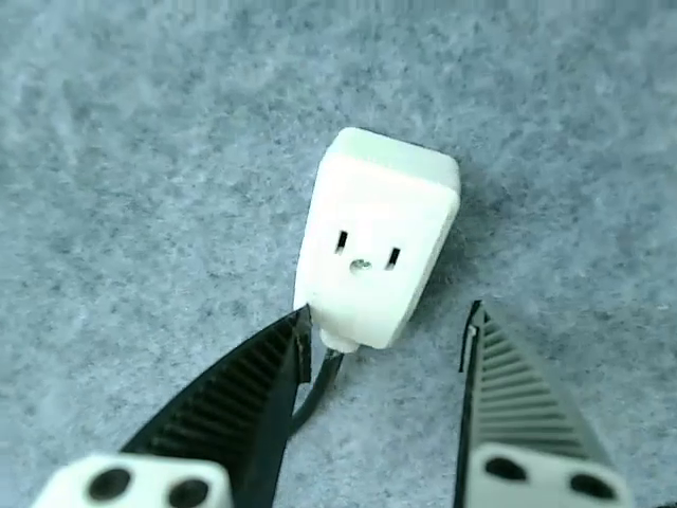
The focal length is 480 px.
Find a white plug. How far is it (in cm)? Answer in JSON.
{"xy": [386, 195], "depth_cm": 10.3}
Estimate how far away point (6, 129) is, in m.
0.112
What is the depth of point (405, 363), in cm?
15.3
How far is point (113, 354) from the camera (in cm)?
15.2
